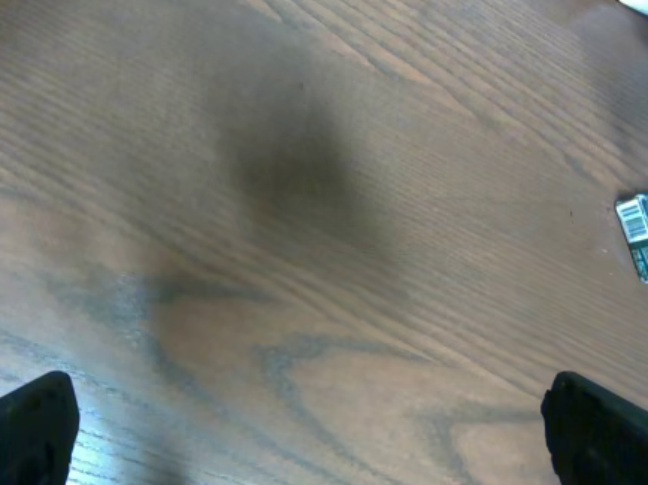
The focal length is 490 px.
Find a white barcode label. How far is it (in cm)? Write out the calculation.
Position in the image: (629, 212)
Endpoints: (627, 203), (640, 240)
Size in pixels = √((640 - 627)² + (240 - 203)²) = 39 px
Physical size ≈ 3.0 cm
Distance = focal length × physical size / size in pixels = 490 × 3.0 / 39 = 37.7 cm
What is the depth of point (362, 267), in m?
0.306
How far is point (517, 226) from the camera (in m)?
0.347
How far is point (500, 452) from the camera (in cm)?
30.3
